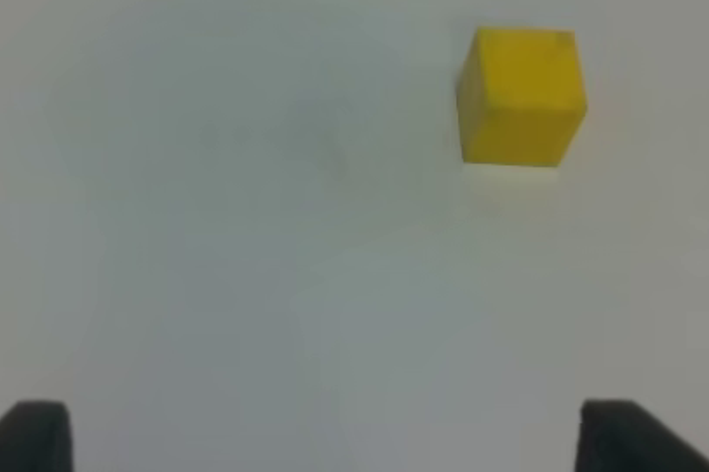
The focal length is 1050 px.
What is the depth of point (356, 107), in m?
0.431
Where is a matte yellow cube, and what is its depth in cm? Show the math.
Location: (523, 96)
Opposite edges: (521, 28), (521, 166)
Size in the image = 166 − 28 = 138 px
True size ≈ 5.4 cm
Depth = focal length × true size / size in the image = 1050 × 5.4 / 138 = 41.1 cm
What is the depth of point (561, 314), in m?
0.385
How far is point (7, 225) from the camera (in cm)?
38.3
